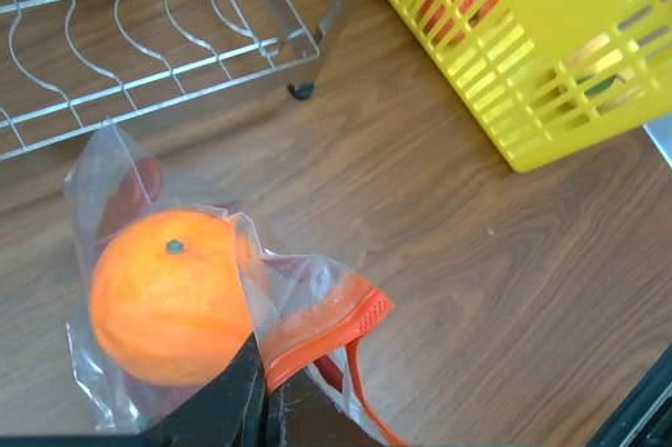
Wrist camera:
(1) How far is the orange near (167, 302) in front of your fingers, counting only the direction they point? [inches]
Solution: 1.0 in
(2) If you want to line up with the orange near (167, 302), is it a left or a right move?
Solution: left
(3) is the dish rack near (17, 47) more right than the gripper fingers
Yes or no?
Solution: no
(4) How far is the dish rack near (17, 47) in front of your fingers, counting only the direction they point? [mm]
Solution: 297 mm
